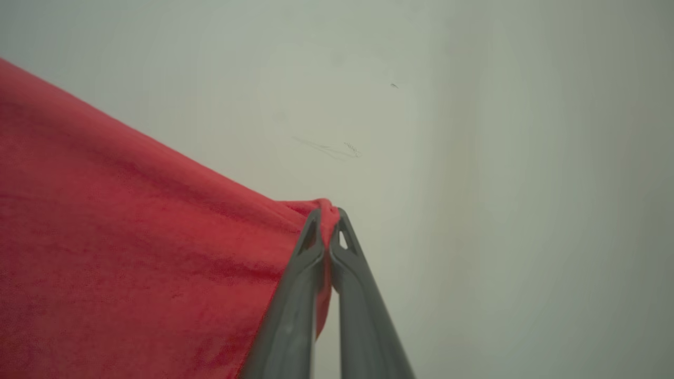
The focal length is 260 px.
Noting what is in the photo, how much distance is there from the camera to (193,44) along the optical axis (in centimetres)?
35.8

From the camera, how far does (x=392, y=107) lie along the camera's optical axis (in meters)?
0.41

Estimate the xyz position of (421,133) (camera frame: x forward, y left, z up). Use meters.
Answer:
(0.416, -0.135, 0.123)

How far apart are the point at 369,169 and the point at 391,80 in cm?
14.1

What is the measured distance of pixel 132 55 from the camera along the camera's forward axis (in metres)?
0.34

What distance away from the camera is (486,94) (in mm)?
413

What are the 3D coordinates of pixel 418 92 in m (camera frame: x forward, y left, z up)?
(0.408, -0.129, 0.186)

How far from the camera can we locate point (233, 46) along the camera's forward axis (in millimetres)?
370

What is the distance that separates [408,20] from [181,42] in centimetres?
34.5

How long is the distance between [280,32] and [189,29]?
130mm

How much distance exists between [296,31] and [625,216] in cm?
60.1

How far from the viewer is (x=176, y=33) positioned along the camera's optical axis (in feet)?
1.16

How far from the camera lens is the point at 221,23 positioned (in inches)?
14.49

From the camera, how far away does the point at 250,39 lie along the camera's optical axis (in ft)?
1.23

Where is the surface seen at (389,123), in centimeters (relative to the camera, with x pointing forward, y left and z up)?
(41.1, -8.3, 13.7)

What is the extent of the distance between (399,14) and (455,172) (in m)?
0.27

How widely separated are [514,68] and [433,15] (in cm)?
15.9

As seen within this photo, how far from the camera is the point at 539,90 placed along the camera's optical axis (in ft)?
1.35
